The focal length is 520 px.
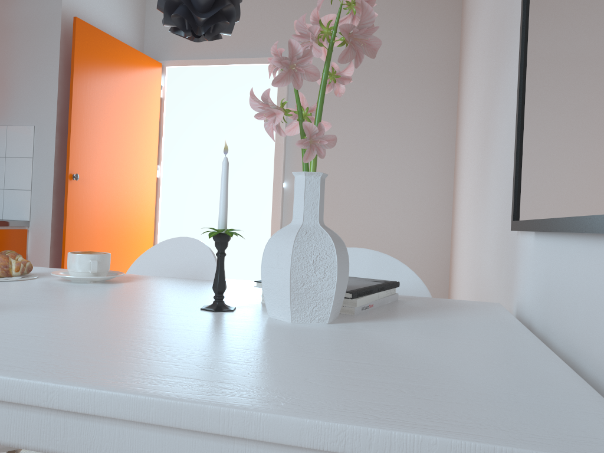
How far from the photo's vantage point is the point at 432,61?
3.37 meters

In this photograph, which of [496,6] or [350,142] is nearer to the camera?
[496,6]

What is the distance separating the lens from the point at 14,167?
9.97ft

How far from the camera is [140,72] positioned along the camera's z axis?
353 cm

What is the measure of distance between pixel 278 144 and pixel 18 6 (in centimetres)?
176

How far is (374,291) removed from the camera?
1.00 metres

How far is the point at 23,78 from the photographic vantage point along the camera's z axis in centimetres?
304

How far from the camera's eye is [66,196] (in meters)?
2.94

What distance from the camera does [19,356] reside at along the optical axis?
560 mm

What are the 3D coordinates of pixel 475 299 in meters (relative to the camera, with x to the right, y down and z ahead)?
(0.68, 0.28, 1.87)

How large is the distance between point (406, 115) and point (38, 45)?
2.27 m

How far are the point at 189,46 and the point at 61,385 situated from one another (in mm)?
3627

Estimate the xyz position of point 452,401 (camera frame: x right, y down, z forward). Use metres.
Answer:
(0.15, 0.17, 0.48)

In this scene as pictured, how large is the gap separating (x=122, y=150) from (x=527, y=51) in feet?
9.14

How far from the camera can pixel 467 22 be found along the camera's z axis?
2820 millimetres

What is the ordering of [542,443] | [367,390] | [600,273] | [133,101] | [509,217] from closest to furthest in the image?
[542,443] → [367,390] → [600,273] → [509,217] → [133,101]

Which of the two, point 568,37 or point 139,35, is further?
point 139,35

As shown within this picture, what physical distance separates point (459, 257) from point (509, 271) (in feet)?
4.80

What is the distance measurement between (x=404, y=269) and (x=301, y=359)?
756mm

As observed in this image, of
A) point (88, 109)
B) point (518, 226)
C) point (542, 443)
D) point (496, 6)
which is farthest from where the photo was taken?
point (88, 109)

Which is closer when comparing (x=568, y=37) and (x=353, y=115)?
(x=568, y=37)

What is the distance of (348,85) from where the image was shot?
3499 mm

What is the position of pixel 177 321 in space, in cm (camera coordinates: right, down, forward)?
(-16, 15, 79)
